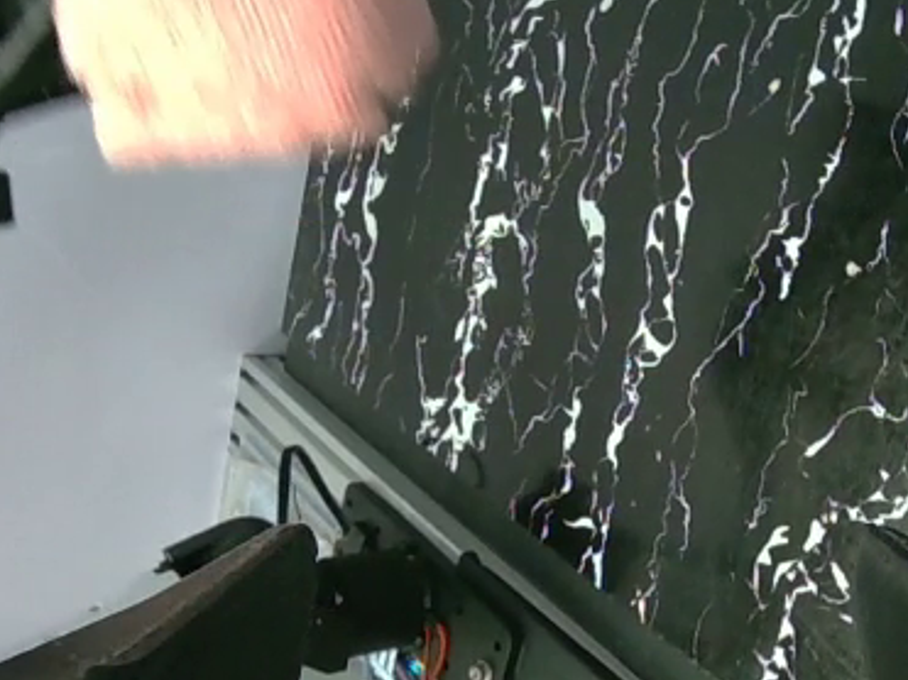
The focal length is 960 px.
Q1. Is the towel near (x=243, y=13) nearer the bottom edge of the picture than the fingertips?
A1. Nope.

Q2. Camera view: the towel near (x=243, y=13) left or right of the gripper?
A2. Left, that's it.

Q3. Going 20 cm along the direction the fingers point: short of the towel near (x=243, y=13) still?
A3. nope

